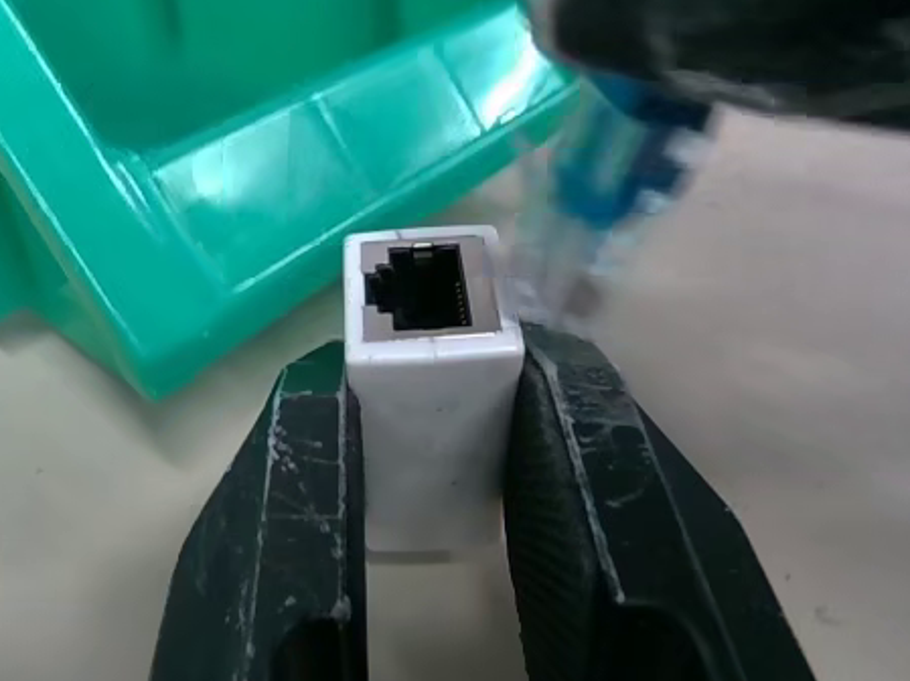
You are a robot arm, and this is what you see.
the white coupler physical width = 17 millimetres
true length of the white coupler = 38 millimetres
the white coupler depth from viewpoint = 81 millimetres
